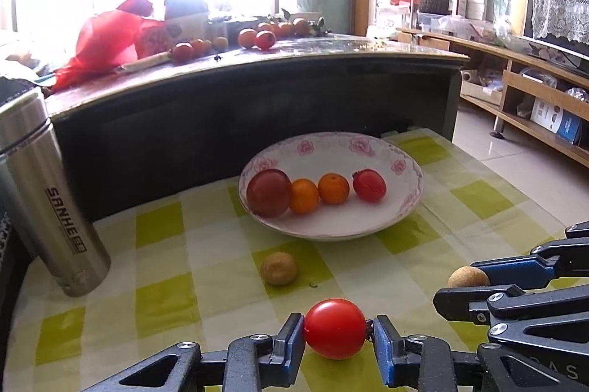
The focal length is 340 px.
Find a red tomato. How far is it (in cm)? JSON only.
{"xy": [335, 334], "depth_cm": 13.6}
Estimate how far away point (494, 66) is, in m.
1.391
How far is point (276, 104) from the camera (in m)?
0.352
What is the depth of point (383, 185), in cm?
32.8
